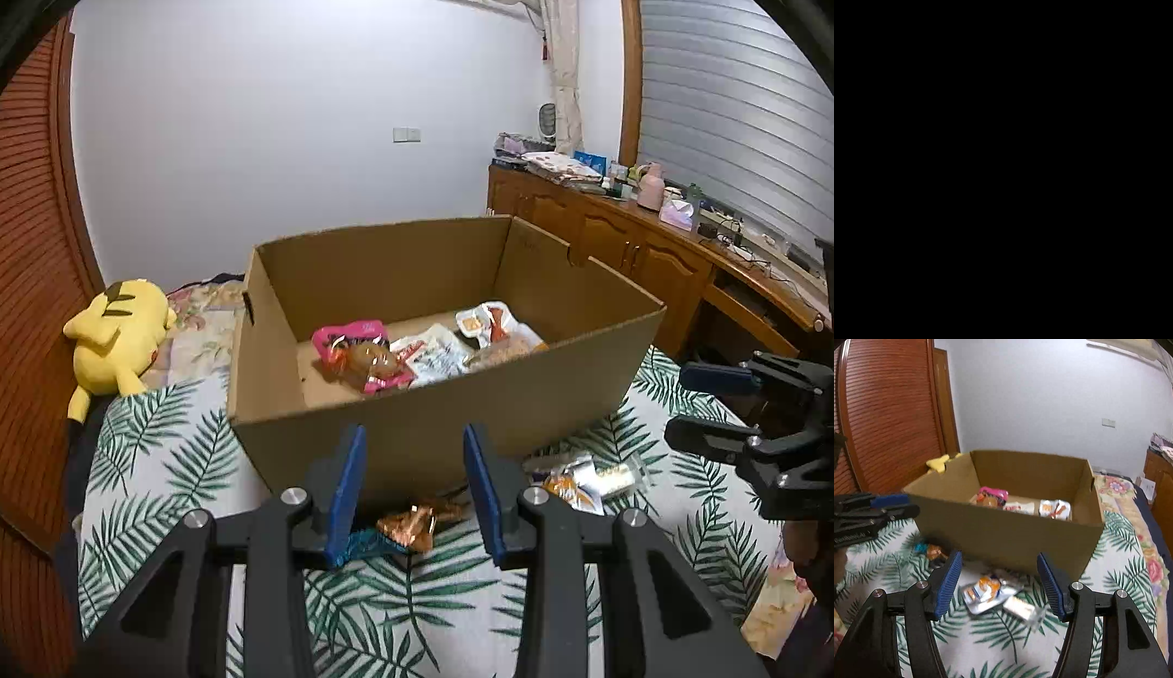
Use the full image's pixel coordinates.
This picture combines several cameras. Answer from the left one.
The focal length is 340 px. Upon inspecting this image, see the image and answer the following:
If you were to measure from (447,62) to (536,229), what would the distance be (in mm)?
1922

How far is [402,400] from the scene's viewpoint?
149 mm

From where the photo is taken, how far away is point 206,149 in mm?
1293

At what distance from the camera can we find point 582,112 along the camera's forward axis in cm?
155.7

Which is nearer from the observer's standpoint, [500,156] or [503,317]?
[503,317]

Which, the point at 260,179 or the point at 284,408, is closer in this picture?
the point at 284,408

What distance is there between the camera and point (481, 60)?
5.092 ft

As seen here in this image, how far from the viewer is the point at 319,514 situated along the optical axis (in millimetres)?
72

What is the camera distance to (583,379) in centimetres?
21.2

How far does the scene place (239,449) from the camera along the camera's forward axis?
253mm

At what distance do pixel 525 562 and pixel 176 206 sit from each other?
6.664ft

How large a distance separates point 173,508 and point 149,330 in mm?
726

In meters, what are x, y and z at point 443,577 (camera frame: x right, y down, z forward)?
(0.018, 0.154, 0.177)

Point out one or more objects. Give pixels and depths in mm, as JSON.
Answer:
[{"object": "open brown cardboard box", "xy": [419, 408], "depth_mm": 158}]

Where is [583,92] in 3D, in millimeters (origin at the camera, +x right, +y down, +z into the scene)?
(1033, -1534, 1473)

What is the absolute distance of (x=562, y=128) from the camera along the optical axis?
160.0 centimetres

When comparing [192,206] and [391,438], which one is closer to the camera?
[391,438]

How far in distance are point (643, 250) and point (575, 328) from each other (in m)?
1.244
